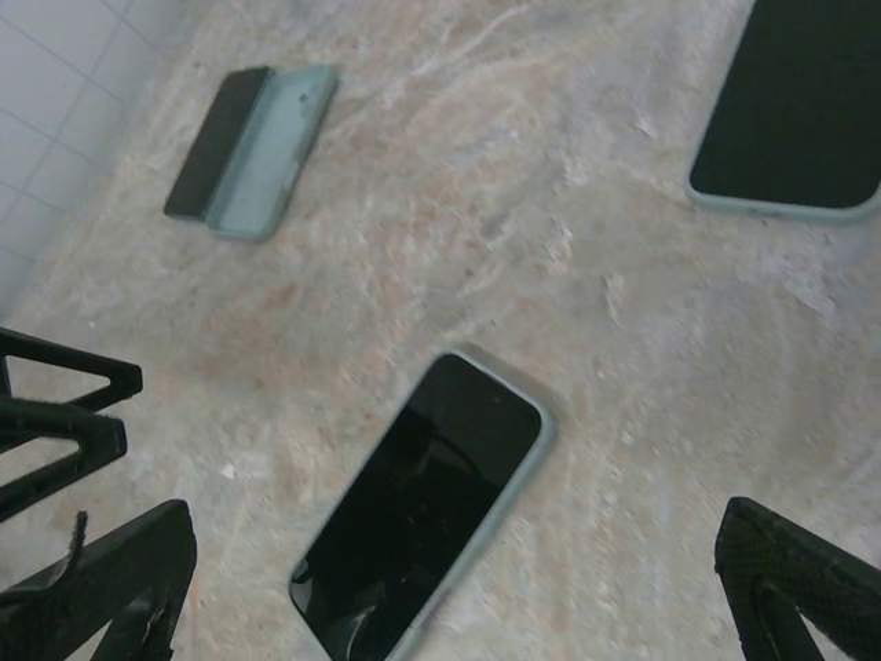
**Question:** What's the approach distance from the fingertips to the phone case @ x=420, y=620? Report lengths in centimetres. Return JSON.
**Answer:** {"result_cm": 8.1}

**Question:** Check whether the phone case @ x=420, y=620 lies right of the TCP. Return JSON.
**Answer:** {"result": false}

